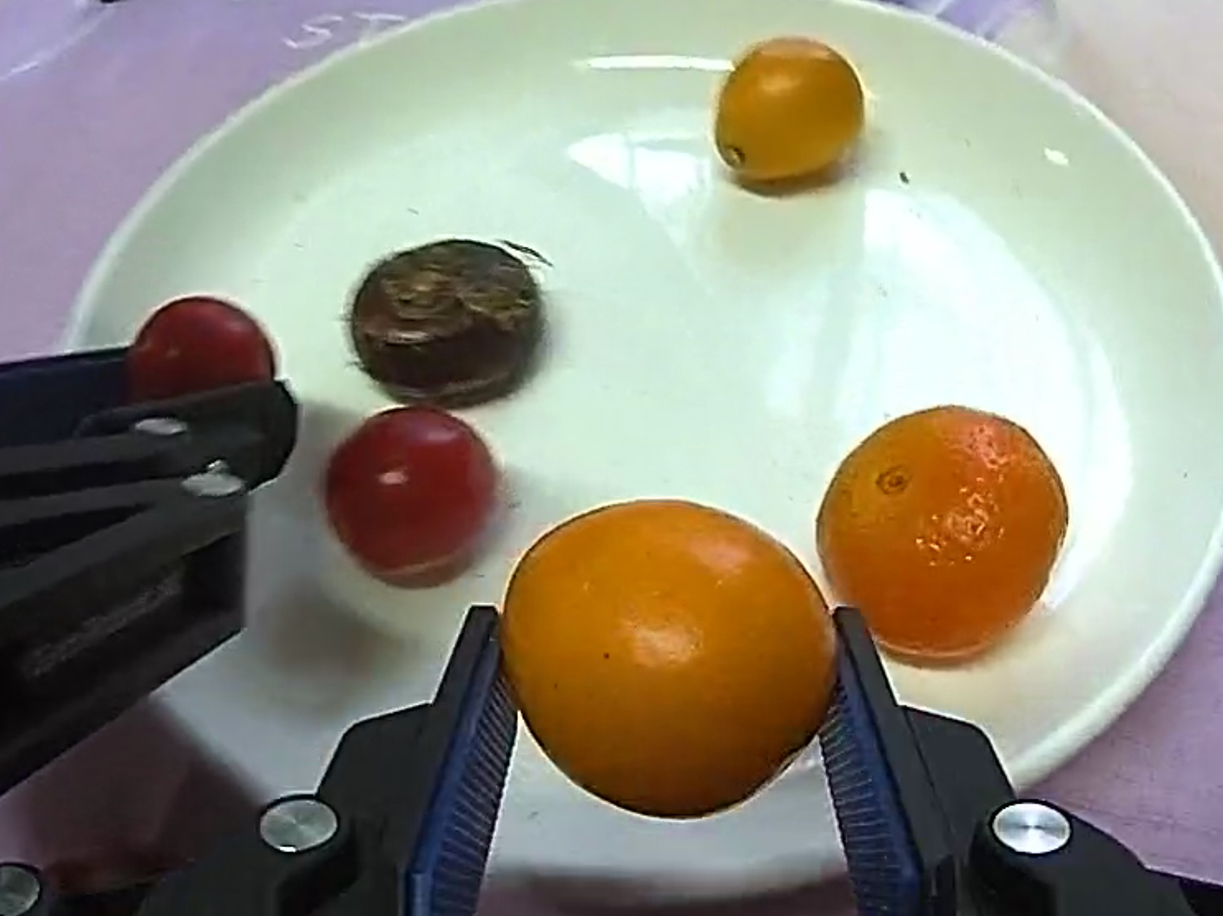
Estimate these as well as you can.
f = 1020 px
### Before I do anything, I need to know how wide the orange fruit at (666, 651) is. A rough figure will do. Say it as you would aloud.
thirty-five millimetres

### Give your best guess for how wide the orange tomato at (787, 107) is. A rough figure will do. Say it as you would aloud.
thirty-seven millimetres

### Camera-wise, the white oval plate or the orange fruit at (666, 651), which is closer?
the orange fruit

